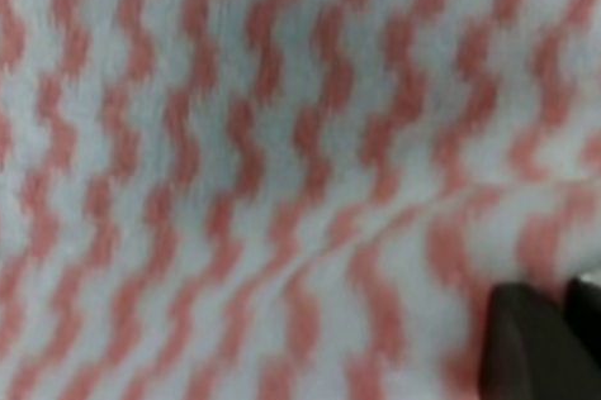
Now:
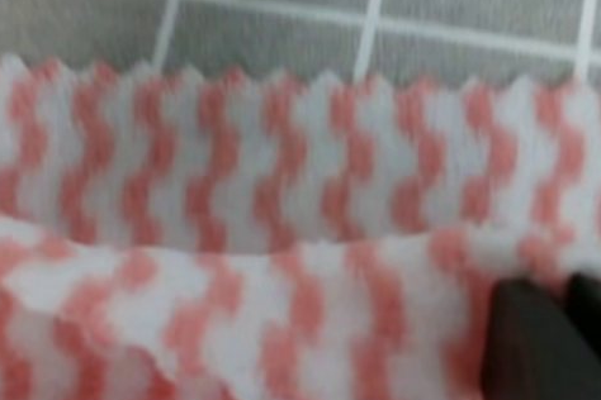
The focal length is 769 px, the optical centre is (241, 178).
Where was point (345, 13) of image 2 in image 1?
out of view
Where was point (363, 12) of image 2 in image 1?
out of view
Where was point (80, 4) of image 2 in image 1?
out of view
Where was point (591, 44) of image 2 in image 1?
out of view
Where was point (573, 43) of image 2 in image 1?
out of view
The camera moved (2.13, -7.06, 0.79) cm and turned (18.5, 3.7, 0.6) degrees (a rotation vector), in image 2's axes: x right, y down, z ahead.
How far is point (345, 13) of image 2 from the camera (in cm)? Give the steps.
Same point in image 1: out of view, so can't triangulate
Depth by eye ≈ 18.6 cm
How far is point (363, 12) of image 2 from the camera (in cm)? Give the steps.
Same point in image 1: out of view, so can't triangulate
Depth by eye ≈ 18.6 cm
